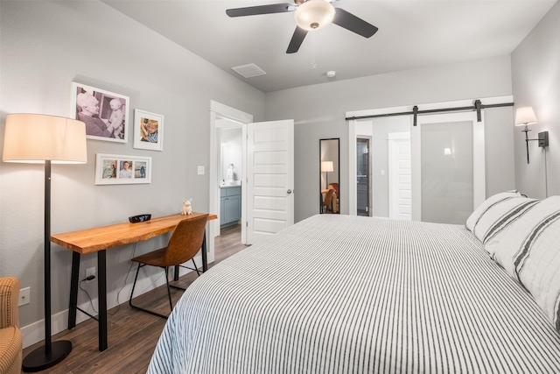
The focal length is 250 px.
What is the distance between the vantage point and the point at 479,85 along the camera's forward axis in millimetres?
3139

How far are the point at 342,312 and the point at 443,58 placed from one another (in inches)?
142

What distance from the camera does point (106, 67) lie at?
7.04 feet

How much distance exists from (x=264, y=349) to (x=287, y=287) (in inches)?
8.2

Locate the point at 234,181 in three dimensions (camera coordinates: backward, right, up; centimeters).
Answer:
(-557, -103, 12)

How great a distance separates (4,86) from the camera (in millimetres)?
1614

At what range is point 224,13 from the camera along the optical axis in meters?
2.25

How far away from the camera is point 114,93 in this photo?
2.19m

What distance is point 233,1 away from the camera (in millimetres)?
2096

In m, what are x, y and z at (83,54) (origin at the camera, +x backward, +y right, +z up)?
(-2.00, -1.58, 1.06)

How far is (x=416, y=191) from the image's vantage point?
3.48 m

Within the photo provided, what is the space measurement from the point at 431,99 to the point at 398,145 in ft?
6.70

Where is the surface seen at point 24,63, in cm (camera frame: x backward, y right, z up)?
(-169, -175, 84)

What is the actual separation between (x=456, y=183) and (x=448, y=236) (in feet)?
6.87

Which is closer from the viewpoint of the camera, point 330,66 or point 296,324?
point 296,324

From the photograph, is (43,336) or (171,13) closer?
(43,336)

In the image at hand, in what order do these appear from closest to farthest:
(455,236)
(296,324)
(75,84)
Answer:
1. (296,324)
2. (455,236)
3. (75,84)

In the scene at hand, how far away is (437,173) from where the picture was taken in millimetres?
3396

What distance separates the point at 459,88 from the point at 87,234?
14.2ft

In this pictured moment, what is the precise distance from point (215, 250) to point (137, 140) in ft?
6.66

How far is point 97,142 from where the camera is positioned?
2.08m

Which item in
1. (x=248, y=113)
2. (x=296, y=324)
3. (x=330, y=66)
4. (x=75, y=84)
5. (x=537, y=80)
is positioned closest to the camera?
(x=296, y=324)

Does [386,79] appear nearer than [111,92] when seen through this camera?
No
